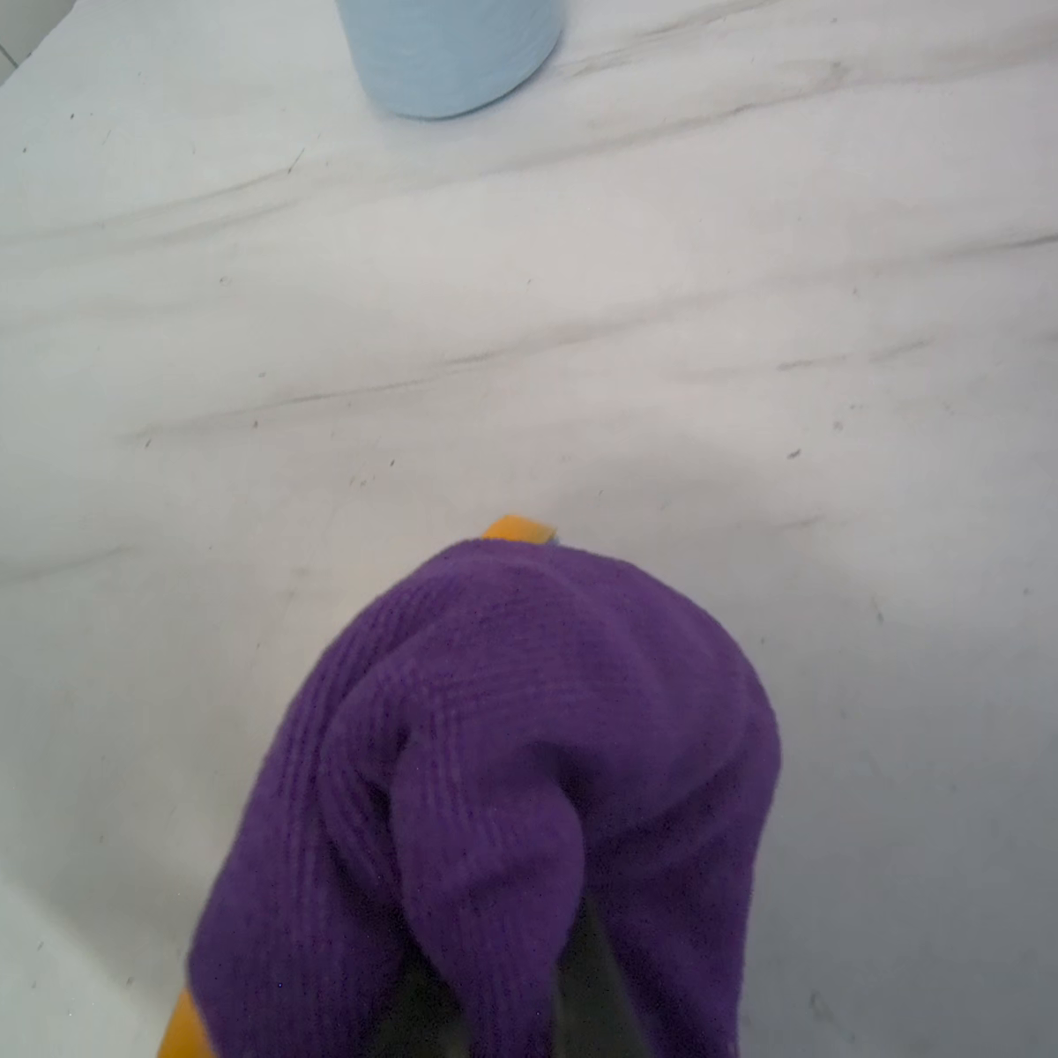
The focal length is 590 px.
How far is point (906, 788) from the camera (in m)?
0.146
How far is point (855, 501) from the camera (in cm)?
17.4
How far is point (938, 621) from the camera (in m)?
0.159
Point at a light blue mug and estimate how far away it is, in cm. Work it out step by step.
Location: (448, 55)
Endpoints: (353, 60), (547, 60)
Size in pixels = 547 − 353 = 194 px
Real size ≈ 8.9 cm
Distance from the camera = focal length × real size / size in pixels = 590 × 8.9 / 194 = 27.1 cm
